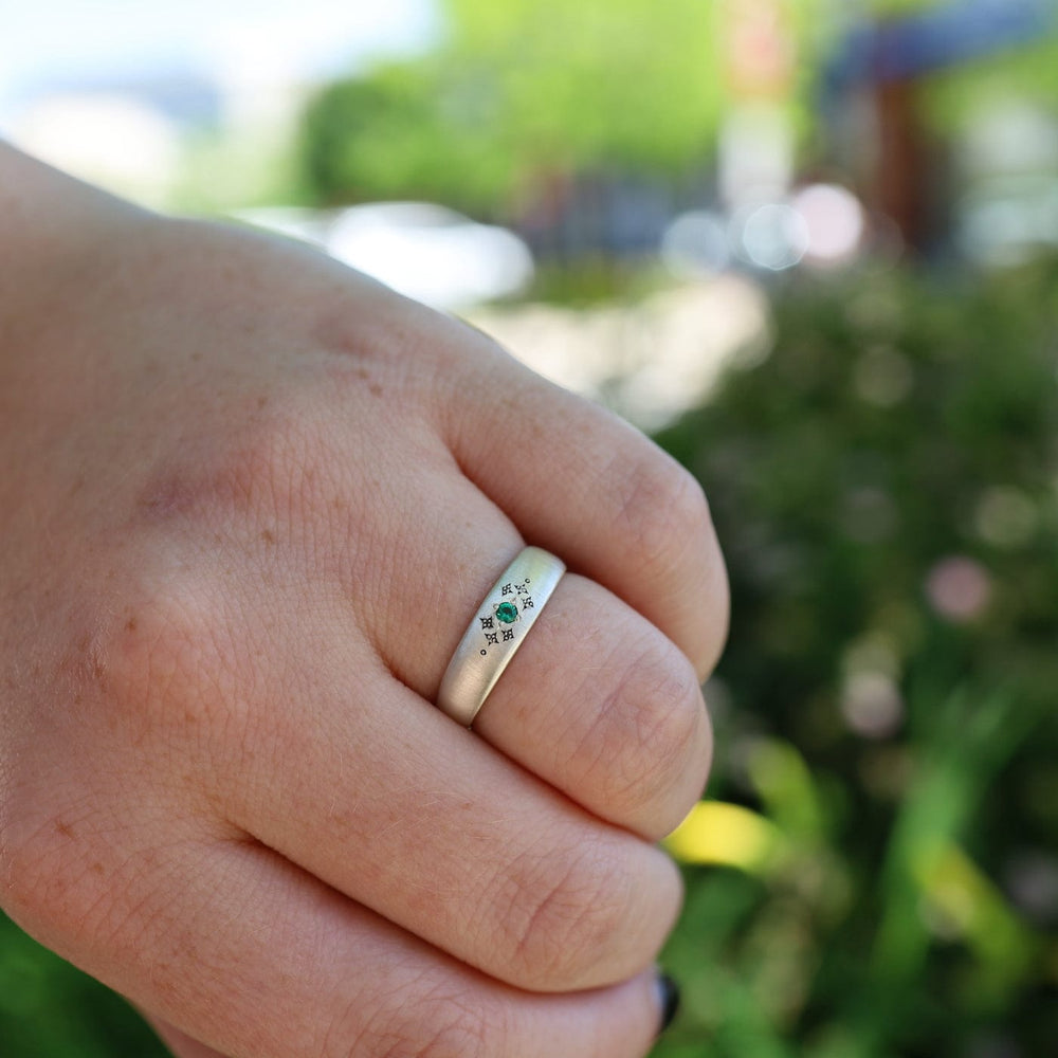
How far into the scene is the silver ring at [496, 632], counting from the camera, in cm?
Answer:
It's about 18.4 cm away.
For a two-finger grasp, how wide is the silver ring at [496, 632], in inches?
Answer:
About 0.2 in, judging by the image.
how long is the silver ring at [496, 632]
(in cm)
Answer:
It's 2.0 cm long.
